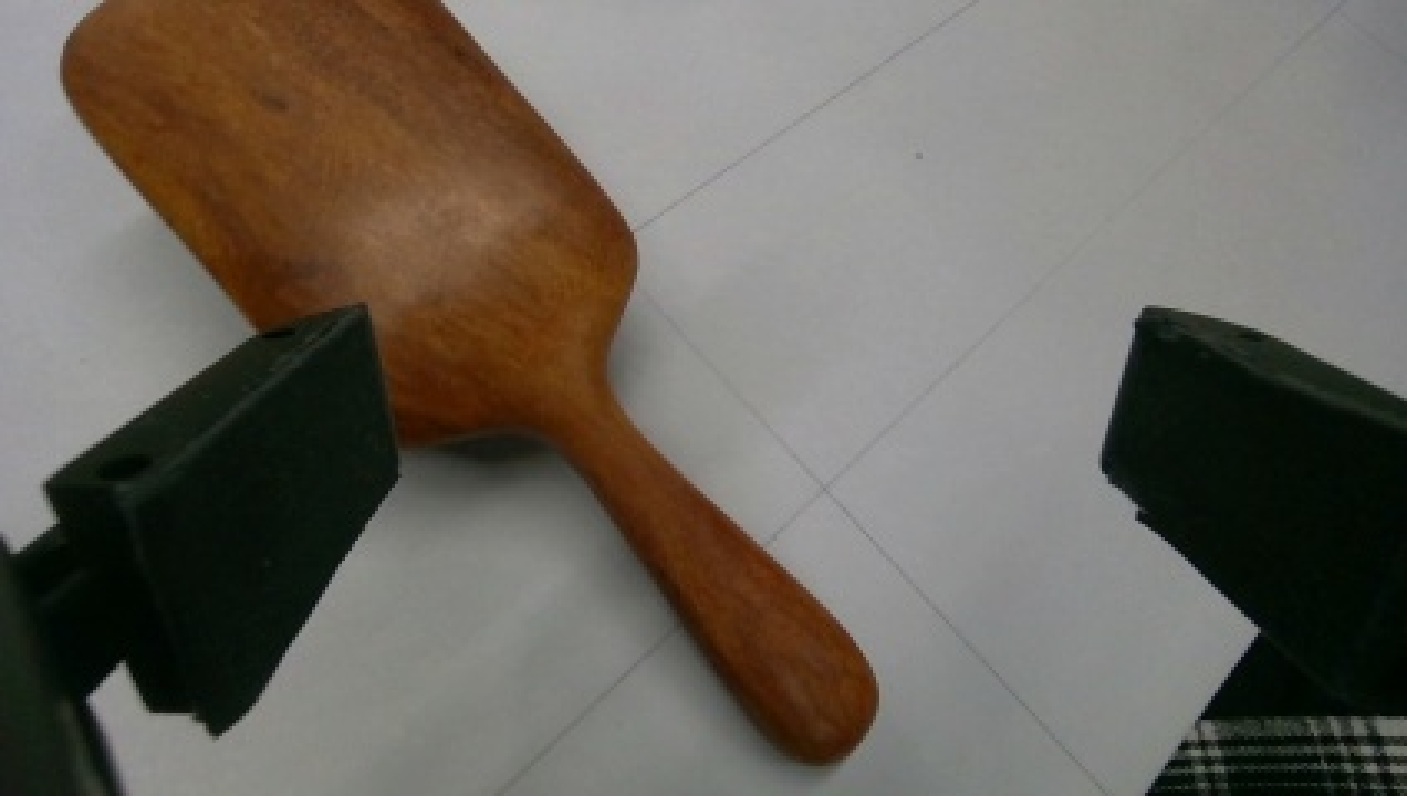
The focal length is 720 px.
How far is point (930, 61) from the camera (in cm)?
24.9
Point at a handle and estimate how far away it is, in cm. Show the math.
Pixel: (788, 661)
Endpoints: (578, 411), (855, 742)
Size in the image = √((855 - 578)² + (742 - 411)²) = 432 px
Physical size ≈ 9.6 cm
Distance = focal length × physical size / size in the image = 720 × 9.6 / 432 = 16.0 cm
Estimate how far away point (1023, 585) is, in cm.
19.0
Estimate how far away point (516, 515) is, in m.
0.179
